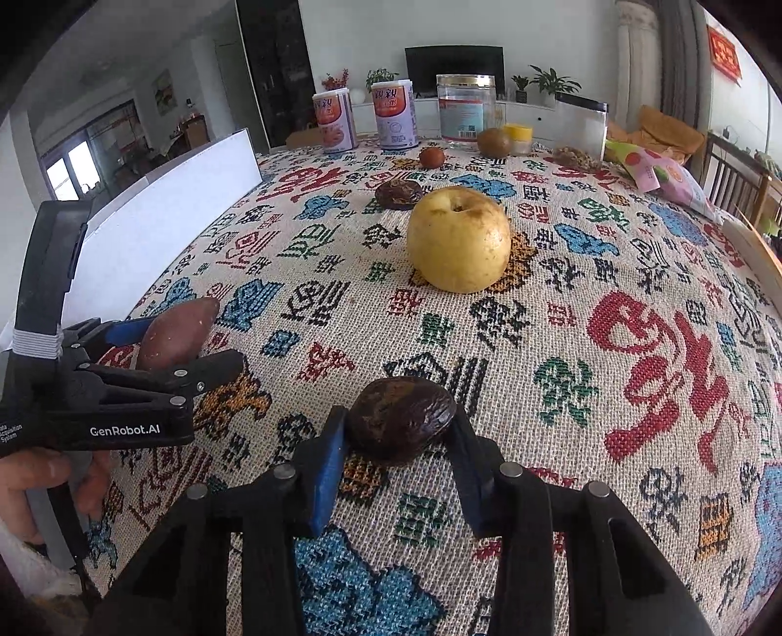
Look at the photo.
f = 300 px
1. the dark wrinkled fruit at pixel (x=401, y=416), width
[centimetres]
Around 3.5 cm, I'd say.
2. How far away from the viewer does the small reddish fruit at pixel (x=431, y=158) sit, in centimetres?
32.3 cm.
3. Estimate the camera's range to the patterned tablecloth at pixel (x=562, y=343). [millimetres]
That's 147 mm.
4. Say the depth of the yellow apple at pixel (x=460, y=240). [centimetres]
Looks like 14.7 cm.
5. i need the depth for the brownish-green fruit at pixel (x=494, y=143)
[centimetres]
33.3 cm, roughly.
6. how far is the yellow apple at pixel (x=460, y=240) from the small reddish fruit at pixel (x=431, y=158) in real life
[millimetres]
Straight line: 245 mm.
